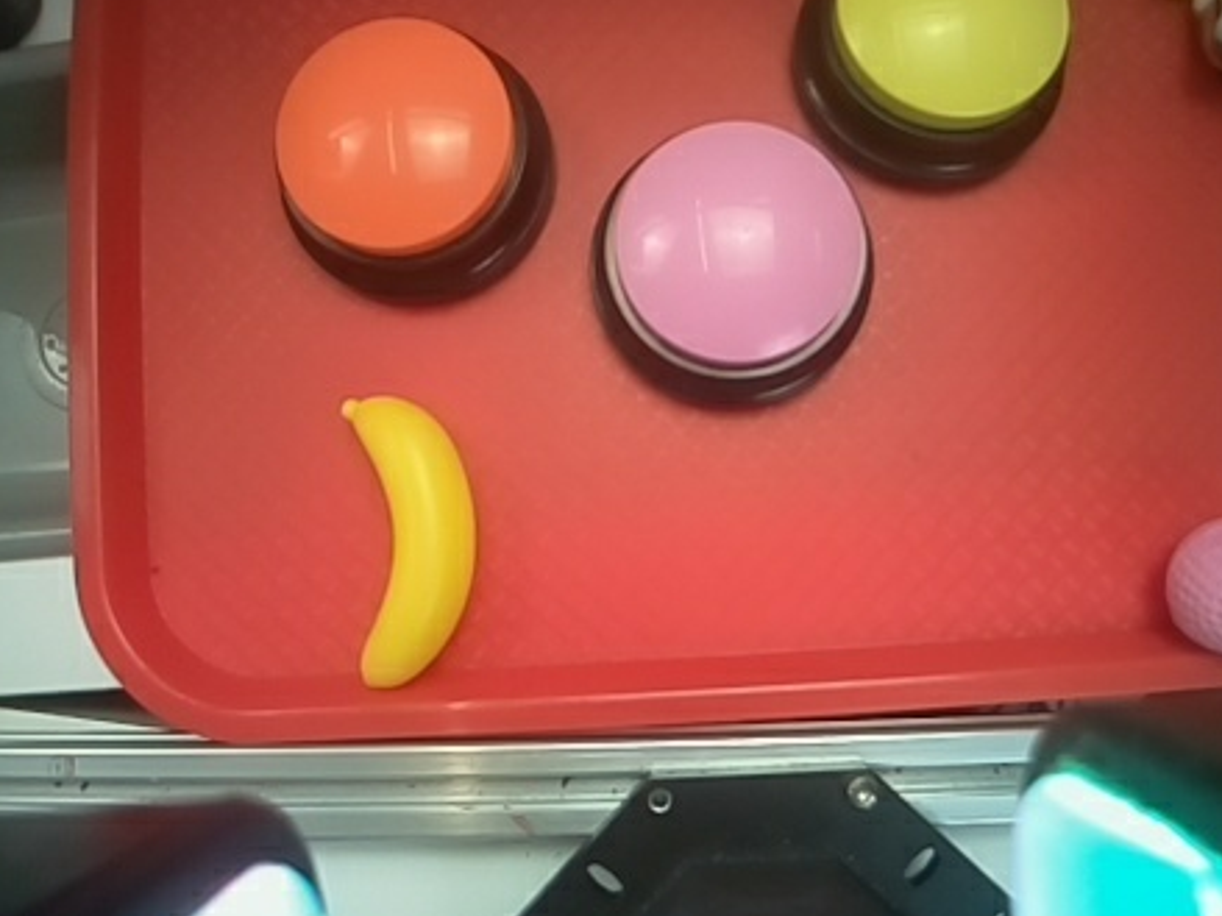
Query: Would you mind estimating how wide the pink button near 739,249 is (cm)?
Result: 7.9 cm.
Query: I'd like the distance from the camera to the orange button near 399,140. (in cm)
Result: 26.0 cm.
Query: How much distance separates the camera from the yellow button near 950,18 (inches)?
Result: 10.4 in.
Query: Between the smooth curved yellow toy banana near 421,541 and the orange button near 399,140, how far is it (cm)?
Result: 11.6 cm.
